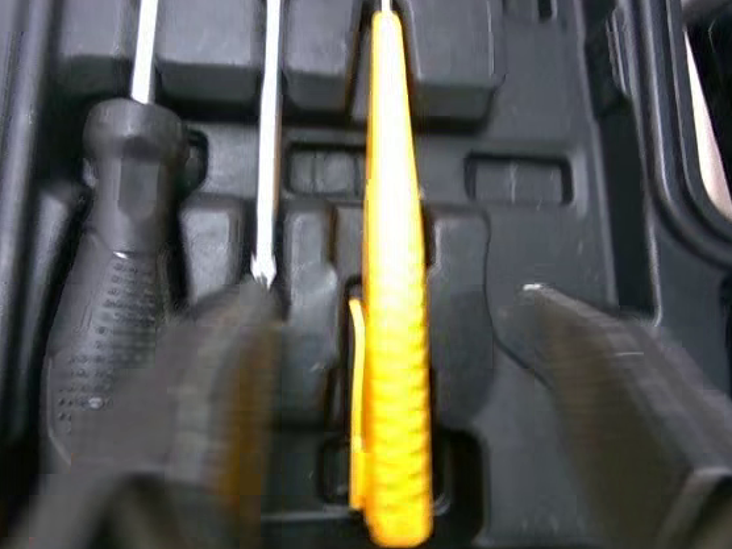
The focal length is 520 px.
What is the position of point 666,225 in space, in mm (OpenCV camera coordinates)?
(71, -12, 121)

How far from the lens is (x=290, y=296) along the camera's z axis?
0.11 metres

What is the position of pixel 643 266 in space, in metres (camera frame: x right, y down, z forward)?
(0.065, -0.002, 0.120)

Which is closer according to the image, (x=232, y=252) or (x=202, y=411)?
(x=202, y=411)

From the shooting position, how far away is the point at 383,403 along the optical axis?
10.7 cm

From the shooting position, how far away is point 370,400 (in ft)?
0.36

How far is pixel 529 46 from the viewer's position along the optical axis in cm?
12.8

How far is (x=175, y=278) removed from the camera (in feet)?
0.35

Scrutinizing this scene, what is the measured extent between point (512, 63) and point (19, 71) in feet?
0.37

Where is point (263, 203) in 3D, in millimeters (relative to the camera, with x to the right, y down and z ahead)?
(-22, -16, 114)

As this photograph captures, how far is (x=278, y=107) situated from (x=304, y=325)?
51 mm

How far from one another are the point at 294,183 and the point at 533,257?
58 mm

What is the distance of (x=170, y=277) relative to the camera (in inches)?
4.23

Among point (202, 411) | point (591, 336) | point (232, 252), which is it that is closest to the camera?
point (202, 411)

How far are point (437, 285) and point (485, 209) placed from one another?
22 millimetres

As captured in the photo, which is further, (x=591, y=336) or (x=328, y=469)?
(x=328, y=469)

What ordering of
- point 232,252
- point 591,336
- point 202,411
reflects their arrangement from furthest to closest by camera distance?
point 232,252, point 591,336, point 202,411

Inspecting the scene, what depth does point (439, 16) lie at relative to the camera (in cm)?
12.2

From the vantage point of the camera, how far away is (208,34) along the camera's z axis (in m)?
0.12

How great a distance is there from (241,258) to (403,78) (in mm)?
55

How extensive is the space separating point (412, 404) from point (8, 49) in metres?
0.12

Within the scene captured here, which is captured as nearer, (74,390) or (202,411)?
(202,411)

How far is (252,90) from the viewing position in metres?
0.12
